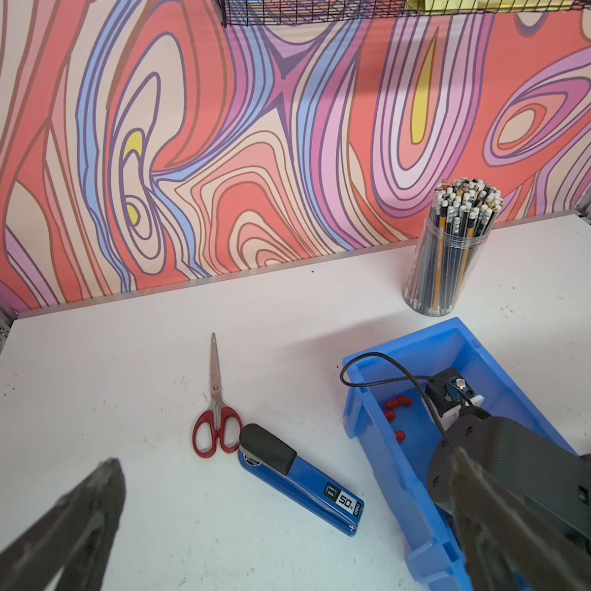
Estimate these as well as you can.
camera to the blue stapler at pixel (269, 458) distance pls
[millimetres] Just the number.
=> 347
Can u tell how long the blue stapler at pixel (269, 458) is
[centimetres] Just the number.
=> 14.3
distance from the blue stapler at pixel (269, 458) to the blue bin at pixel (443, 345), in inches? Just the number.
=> 9.4
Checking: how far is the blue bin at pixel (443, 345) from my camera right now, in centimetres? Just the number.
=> 39.8
